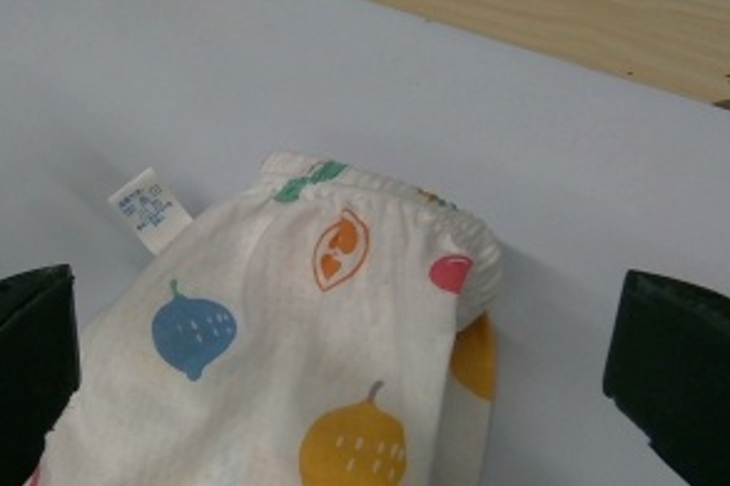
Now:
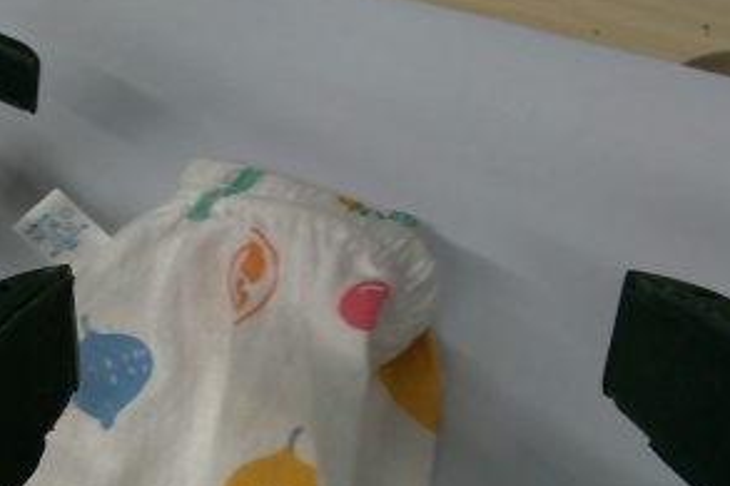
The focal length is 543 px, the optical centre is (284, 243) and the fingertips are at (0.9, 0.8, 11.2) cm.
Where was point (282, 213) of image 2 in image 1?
[371, 197]
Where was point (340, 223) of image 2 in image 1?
[424, 208]
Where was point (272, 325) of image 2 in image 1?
[362, 290]
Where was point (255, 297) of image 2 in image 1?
[347, 266]
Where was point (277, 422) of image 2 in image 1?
[361, 376]
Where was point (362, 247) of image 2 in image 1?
[445, 229]
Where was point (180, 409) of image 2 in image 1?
[261, 368]
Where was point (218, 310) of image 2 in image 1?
[300, 281]
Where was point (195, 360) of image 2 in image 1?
[276, 325]
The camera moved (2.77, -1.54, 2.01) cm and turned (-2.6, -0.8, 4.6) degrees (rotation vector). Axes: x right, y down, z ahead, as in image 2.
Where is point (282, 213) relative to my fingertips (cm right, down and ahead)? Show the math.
In image 1: (371, 197)
Lens distortion: small
Corrected for the turn = (371, 197) rotated by (2.6, 0.8, -4.6) degrees = (374, 165)
Shift in x = 374 - 282 = 92 px
Pixels from centre = 374 - 284 = 90 px
Depth = (focal length * move right - pixels from centre * move ahead) / shift = (543 * 2.77 - 90 * 2.01) / 92 = (1504.11 - 180.9) / 92 = 1323.21 / 92 = 14.4 cm
Right of the camera = (x - centre x) * depth / focal length = (282 - 284) * 14.4 / 543 = -0.1 cm
Down from the camera = (y - centre y) * depth / focal length = (213 - 243) * 14.4 / 543 = -0.8 cm
Offset = (right, down, depth) - fingertips = (-0.1, -0.8, 14.4) - (0.9, 0.8, 11.2) = (-1.0, -1.6, 3.2) cm
Between the fingers? no
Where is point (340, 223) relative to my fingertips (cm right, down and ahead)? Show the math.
In image 1: (424, 208)
Lens distortion: small
Corrected for the turn = (424, 208) rotated by (2.6, 0.8, -4.6) degrees = (428, 171)
Shift in x = 428 - 340 = 88 px
Pixels from centre = 428 - 284 = 144 px
Depth = (focal length * move right - pixels from centre * move ahead) / shift = (543 * 2.77 - 144 * 2.01) / 88 = (1504.11 - 289.44) / 88 = 1214.67 / 88 = 13.8 cm
Right of the camera = (x - centre x) * depth / focal length = (340 - 284) * 13.8 / 543 = 1.4 cm
Down from the camera = (y - centre y) * depth / focal length = (223 - 243) * 13.8 / 543 = -0.5 cm
Offset = (right, down, depth) - fingertips = (1.4, -0.5, 13.8) - (0.9, 0.8, 11.2) = (0.5, -1.3, 2.6) cm
Between the fingers? no
